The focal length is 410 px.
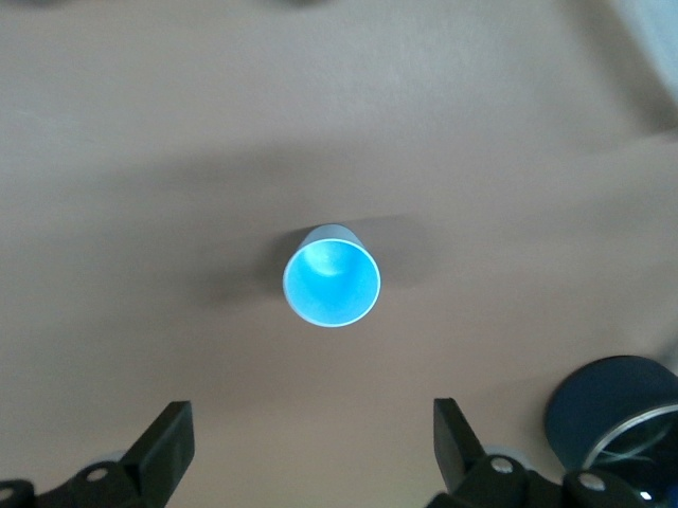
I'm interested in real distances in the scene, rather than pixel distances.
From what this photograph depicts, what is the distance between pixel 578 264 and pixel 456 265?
126mm

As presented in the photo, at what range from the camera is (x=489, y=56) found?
0.344 metres

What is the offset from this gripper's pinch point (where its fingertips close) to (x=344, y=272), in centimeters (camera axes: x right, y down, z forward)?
(1.4, -4.3, 23.7)

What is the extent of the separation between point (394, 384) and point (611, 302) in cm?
24.7

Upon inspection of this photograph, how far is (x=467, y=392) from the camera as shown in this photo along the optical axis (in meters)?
0.463

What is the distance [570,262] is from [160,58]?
1.395 ft

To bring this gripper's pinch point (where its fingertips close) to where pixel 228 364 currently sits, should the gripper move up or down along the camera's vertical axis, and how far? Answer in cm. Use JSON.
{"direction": "down", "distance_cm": 5.8}

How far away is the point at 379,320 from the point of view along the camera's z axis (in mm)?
428

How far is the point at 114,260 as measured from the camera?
398 mm

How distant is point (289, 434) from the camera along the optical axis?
1.563 ft

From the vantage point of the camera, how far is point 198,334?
1.405ft

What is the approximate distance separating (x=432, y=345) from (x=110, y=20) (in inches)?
16.51

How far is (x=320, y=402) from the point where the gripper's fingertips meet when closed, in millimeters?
317

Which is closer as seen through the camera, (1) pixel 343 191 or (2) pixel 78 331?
(1) pixel 343 191

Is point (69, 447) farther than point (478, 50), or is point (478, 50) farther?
point (69, 447)

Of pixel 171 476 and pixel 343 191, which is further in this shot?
pixel 343 191

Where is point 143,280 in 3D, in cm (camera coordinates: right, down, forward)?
(-19.7, 2.5, 40.6)

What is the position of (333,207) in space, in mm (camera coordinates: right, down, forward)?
(-8, -45, 386)

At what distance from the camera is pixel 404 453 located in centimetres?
49.1

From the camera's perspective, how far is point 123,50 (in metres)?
0.335

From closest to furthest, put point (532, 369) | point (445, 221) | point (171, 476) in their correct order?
point (171, 476) < point (445, 221) < point (532, 369)

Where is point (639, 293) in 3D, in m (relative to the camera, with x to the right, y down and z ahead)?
(0.312, 0.040, 0.426)

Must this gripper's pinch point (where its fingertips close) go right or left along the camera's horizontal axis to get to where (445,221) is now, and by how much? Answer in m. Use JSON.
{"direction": "right", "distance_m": 0.110}

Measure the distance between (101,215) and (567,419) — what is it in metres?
0.515

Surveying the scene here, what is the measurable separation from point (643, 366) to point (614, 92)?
28.6 centimetres

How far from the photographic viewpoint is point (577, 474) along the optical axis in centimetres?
9.9

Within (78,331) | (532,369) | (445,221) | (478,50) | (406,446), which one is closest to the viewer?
(478,50)
